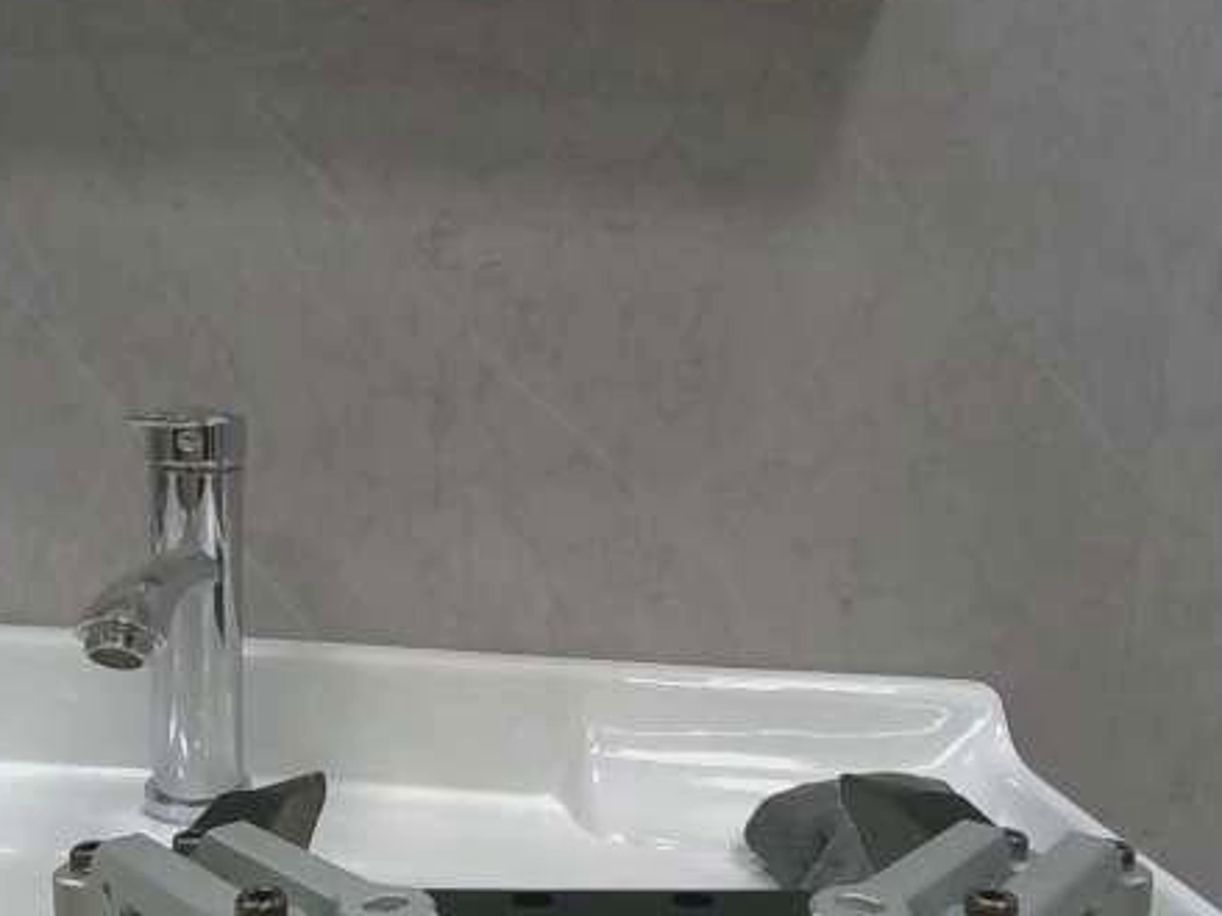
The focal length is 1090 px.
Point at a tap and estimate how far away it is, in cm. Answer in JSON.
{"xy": [171, 613], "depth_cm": 42.0}
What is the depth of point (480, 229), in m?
0.55
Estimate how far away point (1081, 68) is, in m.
0.54
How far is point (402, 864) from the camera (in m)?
0.48
